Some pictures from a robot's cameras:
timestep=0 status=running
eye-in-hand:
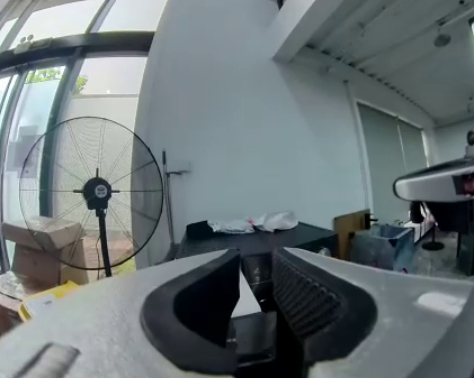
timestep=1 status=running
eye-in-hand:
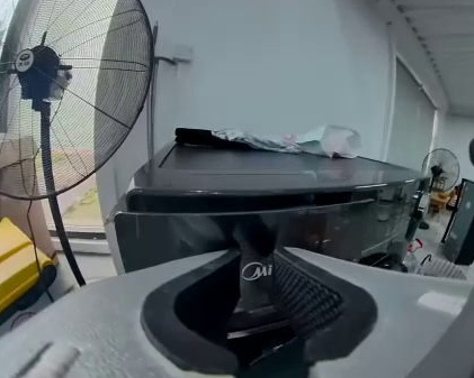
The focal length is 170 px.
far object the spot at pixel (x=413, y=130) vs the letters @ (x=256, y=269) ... the spot at pixel (x=413, y=130)
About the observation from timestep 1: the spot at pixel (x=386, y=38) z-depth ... 0.98 m
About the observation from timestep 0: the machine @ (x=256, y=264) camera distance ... 0.52 m
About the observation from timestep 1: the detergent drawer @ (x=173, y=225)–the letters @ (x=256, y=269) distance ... 0.07 m
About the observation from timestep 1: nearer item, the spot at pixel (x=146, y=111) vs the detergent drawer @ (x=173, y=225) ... the detergent drawer @ (x=173, y=225)
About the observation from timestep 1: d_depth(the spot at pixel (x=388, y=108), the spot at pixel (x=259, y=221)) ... 1.15 m
